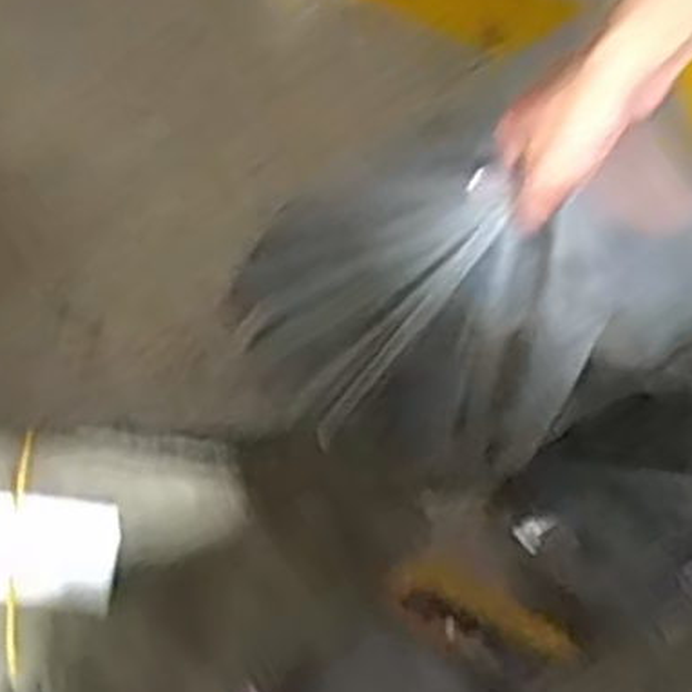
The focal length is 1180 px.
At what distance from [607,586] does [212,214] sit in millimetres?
625

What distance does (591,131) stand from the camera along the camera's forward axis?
0.627 meters

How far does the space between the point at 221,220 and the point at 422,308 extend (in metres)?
0.578

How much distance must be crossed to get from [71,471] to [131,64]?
1.102 m

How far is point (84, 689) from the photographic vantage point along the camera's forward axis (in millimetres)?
333

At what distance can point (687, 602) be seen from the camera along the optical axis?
3.145 ft

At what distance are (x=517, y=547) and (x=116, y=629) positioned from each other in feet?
2.226

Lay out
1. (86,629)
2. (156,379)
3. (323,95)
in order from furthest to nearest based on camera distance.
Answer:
1. (323,95)
2. (156,379)
3. (86,629)

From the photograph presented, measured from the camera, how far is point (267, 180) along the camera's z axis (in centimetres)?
136.1

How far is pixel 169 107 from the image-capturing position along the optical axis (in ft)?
4.474

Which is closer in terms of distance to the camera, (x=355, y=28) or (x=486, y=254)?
(x=486, y=254)

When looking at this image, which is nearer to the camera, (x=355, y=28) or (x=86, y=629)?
(x=86, y=629)

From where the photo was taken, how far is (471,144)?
83.4 cm

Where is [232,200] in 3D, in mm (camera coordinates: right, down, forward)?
(-131, -169, 1353)

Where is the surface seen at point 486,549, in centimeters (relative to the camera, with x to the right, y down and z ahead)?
(11.4, 16.6, 98.1)

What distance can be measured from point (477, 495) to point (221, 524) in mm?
658

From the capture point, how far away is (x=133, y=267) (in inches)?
51.17

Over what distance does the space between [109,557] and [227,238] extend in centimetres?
101.6

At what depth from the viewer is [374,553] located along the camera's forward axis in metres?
0.352

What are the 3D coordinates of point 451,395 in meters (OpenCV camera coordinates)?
(0.081, 0.038, 0.910)

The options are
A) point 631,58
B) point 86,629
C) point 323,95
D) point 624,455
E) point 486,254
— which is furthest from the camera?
point 323,95

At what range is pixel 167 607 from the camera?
0.340 metres

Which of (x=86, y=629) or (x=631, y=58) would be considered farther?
(x=631, y=58)
